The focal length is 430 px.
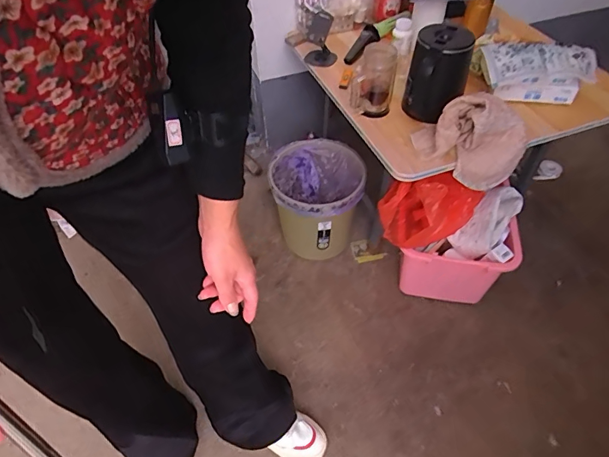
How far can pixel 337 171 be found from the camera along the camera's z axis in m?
1.253

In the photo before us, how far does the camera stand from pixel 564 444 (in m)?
0.964

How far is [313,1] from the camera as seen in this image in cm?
122.0

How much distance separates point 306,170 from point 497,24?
0.715 m

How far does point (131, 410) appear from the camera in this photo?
849 millimetres

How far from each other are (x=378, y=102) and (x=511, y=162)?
313mm

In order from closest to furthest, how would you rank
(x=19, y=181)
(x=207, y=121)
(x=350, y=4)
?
(x=19, y=181) → (x=207, y=121) → (x=350, y=4)

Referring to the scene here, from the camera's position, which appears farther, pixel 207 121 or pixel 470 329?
pixel 470 329

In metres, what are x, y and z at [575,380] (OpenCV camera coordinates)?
(0.660, 0.371, 1.056)

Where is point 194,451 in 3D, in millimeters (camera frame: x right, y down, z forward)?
(-234, 476, 926)

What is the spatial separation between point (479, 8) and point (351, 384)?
1053 millimetres

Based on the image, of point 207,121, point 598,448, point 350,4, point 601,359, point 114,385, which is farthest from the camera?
point 350,4

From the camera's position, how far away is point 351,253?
130.6 cm

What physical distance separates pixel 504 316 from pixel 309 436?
2.079 feet

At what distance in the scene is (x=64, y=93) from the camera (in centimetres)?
25.3

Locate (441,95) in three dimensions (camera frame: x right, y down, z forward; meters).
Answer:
(0.297, -0.289, 0.941)

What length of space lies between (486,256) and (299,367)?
531mm

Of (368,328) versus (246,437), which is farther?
(368,328)

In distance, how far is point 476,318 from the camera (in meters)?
1.199

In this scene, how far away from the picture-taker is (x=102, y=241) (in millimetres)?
570

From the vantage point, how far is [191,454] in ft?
3.018

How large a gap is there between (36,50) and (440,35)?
0.866m

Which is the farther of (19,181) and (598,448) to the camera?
(598,448)
